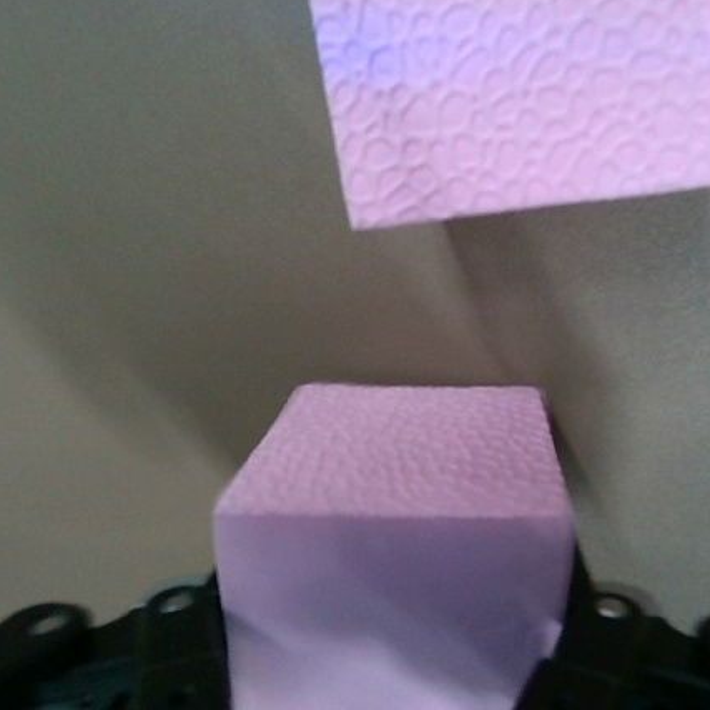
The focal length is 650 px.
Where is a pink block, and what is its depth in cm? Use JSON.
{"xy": [393, 527], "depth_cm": 10.5}
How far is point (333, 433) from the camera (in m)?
0.133
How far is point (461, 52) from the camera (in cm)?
8.4
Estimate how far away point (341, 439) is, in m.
0.131
